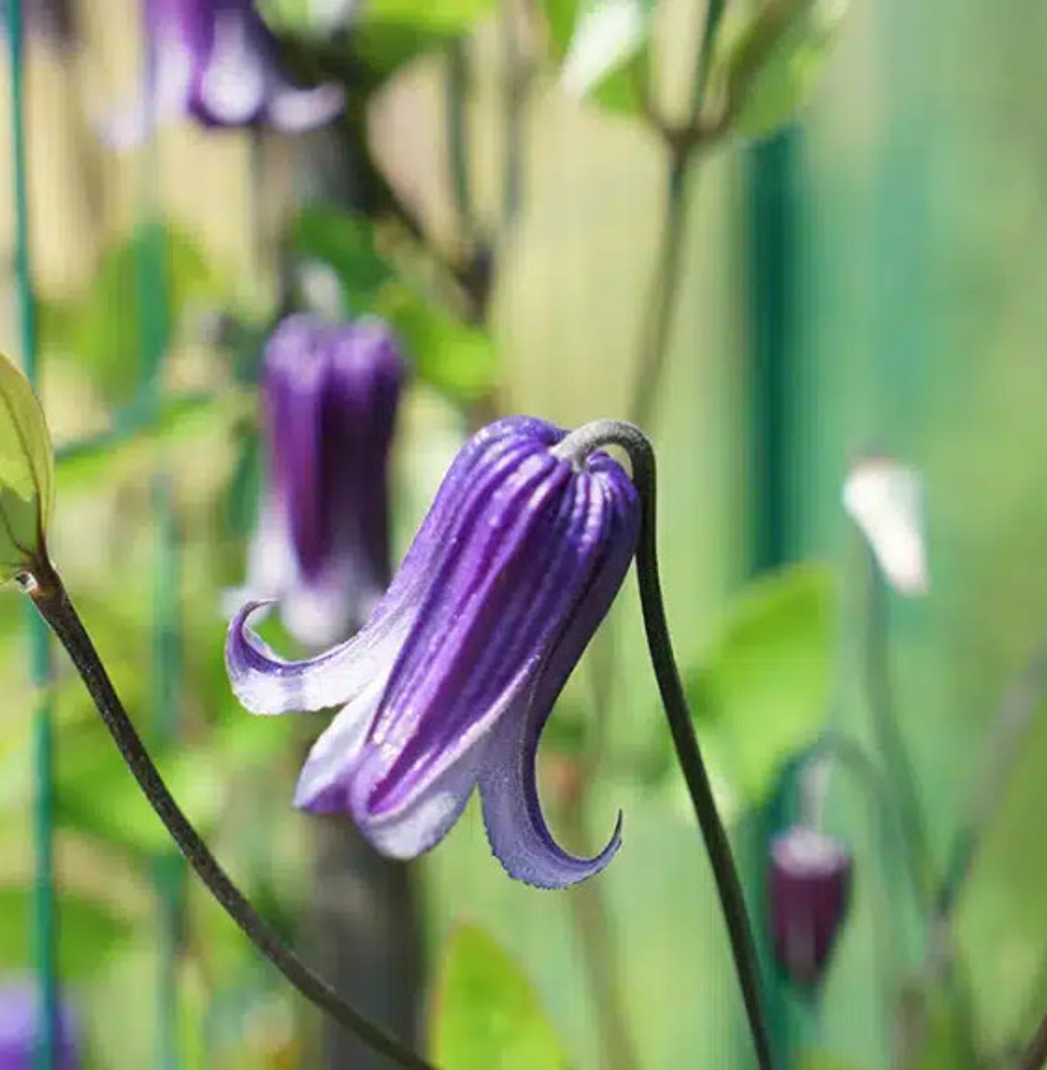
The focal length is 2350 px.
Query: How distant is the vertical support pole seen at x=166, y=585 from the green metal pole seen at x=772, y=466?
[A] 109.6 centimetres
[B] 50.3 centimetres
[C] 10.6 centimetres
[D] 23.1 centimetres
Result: D
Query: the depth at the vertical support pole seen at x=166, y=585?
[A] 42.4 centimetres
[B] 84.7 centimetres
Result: A
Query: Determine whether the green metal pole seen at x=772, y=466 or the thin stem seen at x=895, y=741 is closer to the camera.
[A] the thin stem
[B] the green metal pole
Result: A
